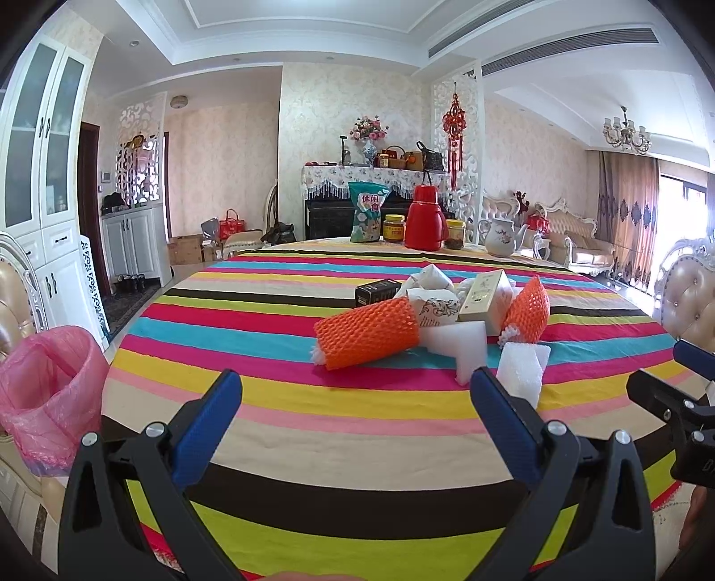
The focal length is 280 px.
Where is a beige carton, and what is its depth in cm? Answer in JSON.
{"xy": [484, 294], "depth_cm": 37.5}
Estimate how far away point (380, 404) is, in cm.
26.1
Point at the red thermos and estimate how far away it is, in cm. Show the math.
Pixel: (425, 219)
Edge pixels: (407, 215), (445, 220)
Apparent span = √((445 − 407)² + (220 − 215)²) = 38 px
Real span ≈ 13.3 cm
Depth = focal length × real span / apparent span = 280 × 13.3 / 38 = 98.0 cm
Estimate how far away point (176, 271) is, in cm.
317.2
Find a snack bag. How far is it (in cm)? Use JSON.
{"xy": [367, 219], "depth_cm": 98.9}
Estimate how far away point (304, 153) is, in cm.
256.4
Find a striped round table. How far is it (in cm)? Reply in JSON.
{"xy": [312, 447], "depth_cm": 20.7}
